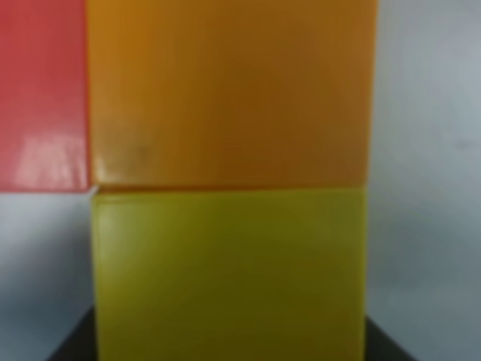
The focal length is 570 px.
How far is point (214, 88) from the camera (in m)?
0.085
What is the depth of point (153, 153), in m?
0.087
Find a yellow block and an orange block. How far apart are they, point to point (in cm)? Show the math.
Yellow block: at (226, 300), depth ~ 8.8 cm
Orange block: at (231, 70), depth ~ 8.5 cm
Difference in the image plane ~ 3.4 cm
Depth difference = 8.8 - 8.5 = 0.3 cm
Total distance = sqrt(difference in the image plane**2 + depth difference**2) = sqrt(3.4**2 + 0.3**2) = 3.4 cm
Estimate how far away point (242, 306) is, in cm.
8.8
